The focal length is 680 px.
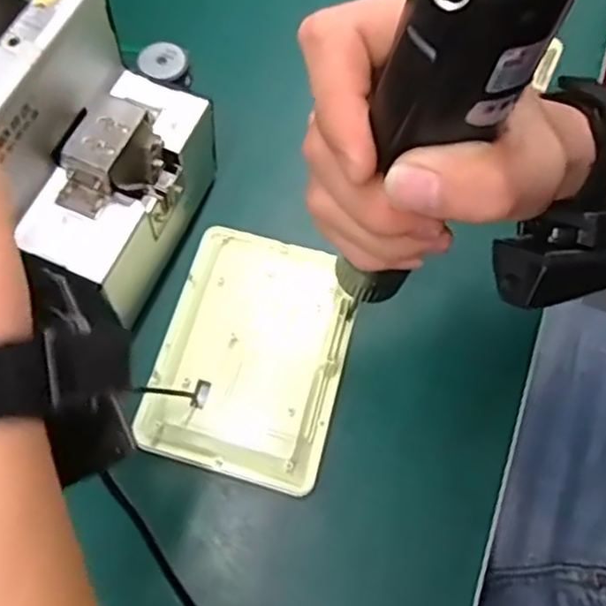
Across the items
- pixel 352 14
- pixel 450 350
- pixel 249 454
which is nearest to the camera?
pixel 352 14

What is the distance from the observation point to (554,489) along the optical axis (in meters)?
0.523

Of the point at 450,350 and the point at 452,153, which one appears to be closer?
the point at 452,153

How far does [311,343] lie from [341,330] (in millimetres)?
19

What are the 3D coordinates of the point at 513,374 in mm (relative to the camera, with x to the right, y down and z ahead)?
(130, 42, 451)

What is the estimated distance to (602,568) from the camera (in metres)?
0.474

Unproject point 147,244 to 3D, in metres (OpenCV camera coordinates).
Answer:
(-0.086, -0.033, 0.364)

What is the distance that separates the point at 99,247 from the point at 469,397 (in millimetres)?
249

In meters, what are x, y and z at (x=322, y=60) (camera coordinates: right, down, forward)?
(0.005, -0.072, 0.196)

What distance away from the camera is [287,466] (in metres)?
0.357

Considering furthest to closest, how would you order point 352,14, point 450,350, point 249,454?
point 450,350
point 249,454
point 352,14

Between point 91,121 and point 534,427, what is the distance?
0.401 meters

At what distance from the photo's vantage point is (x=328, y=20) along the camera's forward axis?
19.5cm

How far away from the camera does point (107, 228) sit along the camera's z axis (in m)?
0.334

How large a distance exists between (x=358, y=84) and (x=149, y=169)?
0.176 metres

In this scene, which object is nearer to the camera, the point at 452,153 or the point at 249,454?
the point at 452,153

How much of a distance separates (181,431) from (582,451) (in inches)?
12.04

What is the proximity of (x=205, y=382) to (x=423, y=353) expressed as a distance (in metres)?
0.151

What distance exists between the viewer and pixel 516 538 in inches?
20.59

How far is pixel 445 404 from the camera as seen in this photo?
0.444 meters

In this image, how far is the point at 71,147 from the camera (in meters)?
0.321

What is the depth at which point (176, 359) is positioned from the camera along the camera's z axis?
37.6 cm
